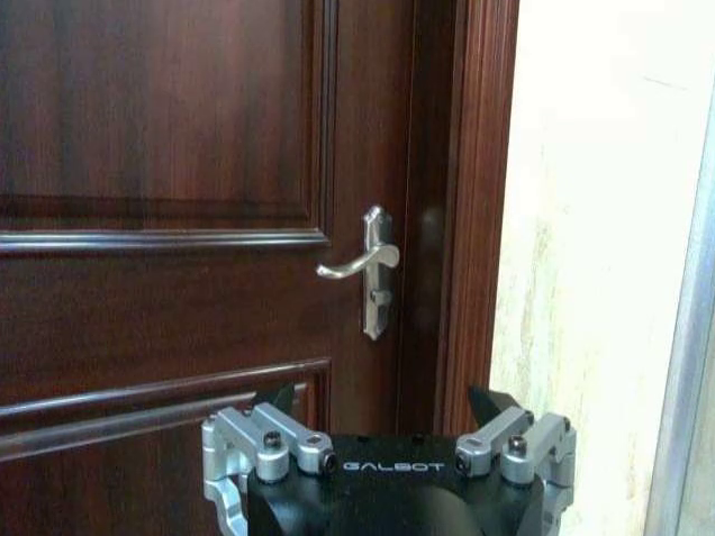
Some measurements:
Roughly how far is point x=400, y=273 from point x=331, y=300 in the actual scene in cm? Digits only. 11.6
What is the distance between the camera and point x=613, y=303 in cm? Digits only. 64.9
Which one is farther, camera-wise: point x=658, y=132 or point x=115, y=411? point x=658, y=132
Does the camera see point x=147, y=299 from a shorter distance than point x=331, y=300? yes
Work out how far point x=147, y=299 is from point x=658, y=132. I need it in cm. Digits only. 83.7
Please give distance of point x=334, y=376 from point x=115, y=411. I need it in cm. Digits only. 28.8
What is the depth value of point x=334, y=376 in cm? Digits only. 56.8
